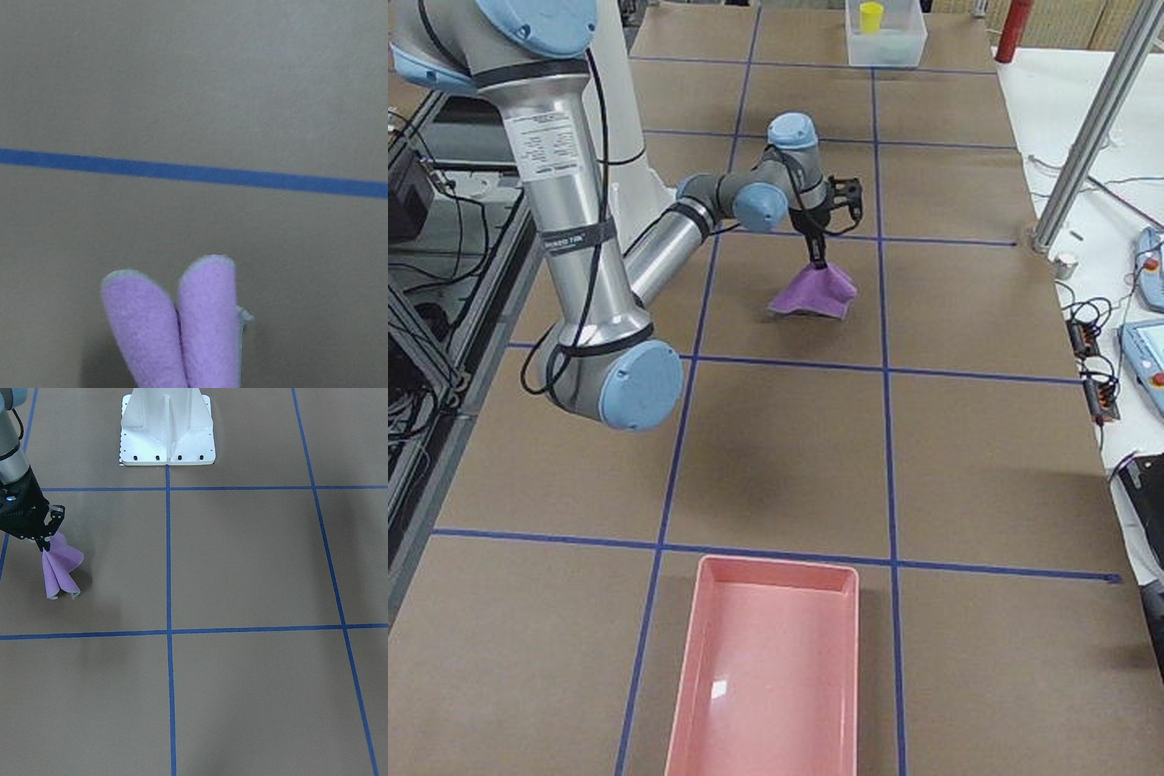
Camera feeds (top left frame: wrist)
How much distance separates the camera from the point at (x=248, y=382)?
28.6cm
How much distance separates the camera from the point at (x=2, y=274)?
29.8cm
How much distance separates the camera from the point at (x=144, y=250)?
30.2cm
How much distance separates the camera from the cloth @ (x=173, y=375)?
17.6cm
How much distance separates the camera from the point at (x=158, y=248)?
30.2cm
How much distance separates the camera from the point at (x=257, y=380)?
28.6cm
